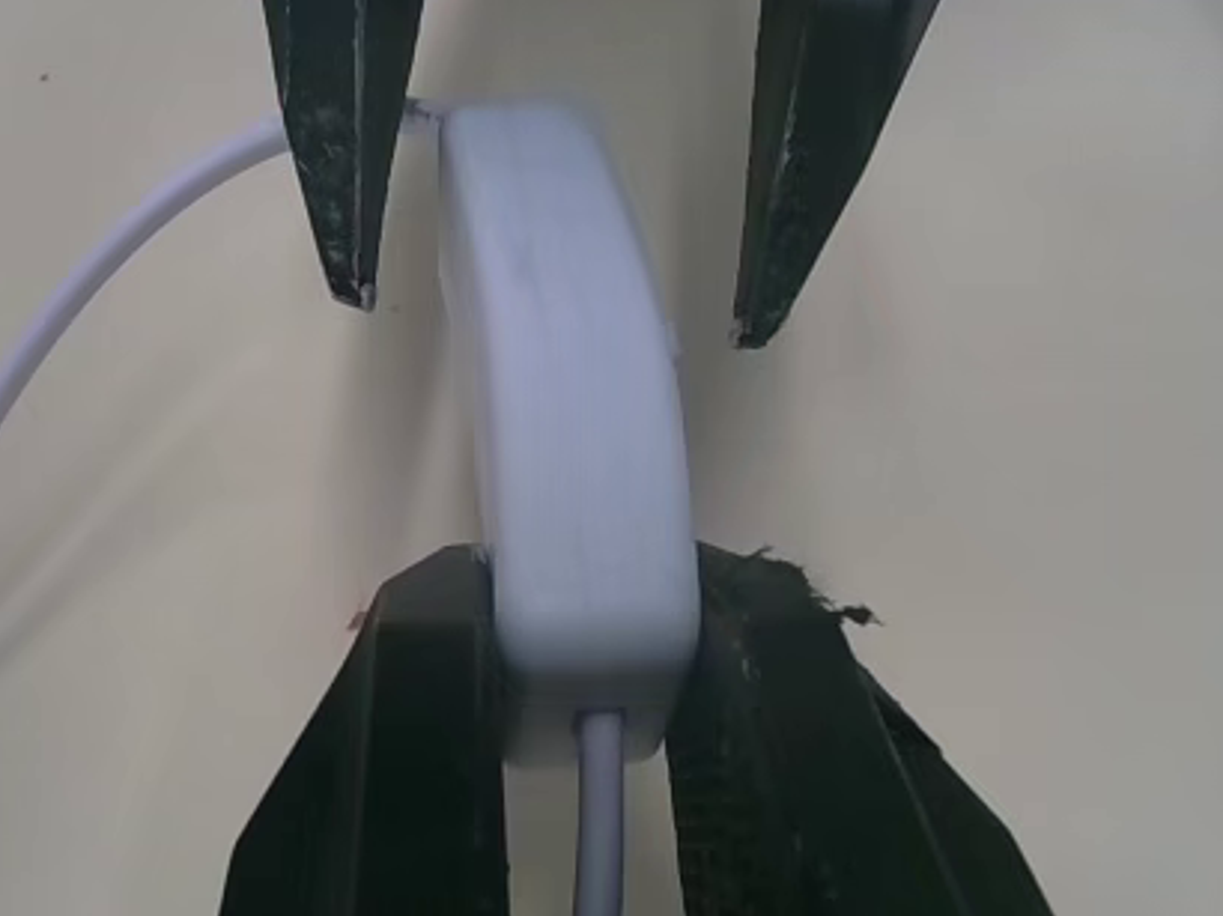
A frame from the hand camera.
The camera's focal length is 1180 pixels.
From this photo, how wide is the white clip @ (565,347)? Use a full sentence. Side to side, the width of the white clip @ (565,347) is about 1.4 cm.
